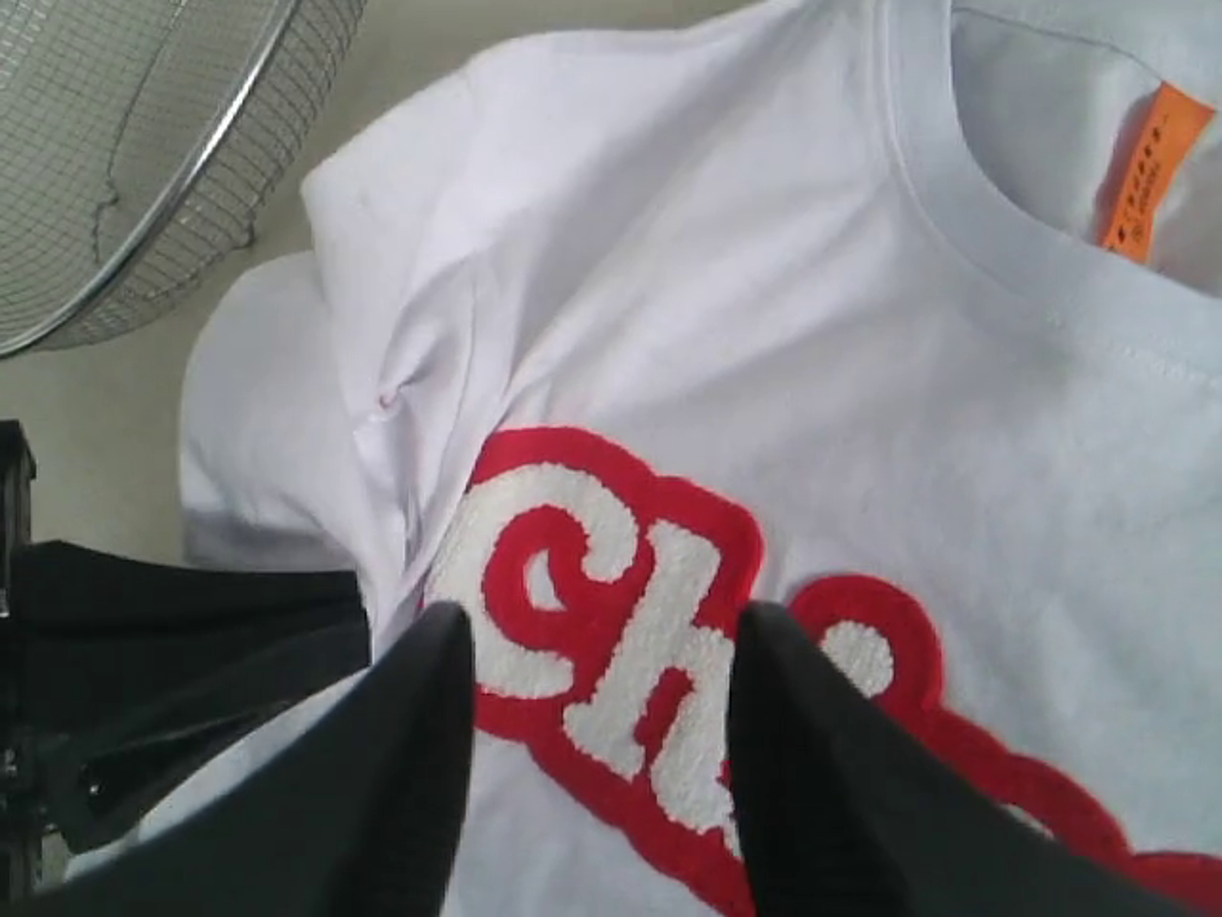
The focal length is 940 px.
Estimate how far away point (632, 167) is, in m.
0.29
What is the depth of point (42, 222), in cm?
43.4
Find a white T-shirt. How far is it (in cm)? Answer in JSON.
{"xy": [659, 329], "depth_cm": 26.6}
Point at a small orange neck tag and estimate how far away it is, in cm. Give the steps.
Pixel: (1177, 119)
Endpoints: (1117, 251), (1188, 96)
Size in the image = √((1188 - 1117)² + (251 - 96)²) = 170 px
Physical size ≈ 4.1 cm
Distance from the camera = focal length × physical size / size in the image = 940 × 4.1 / 170 = 22.7 cm
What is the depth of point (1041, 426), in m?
0.22
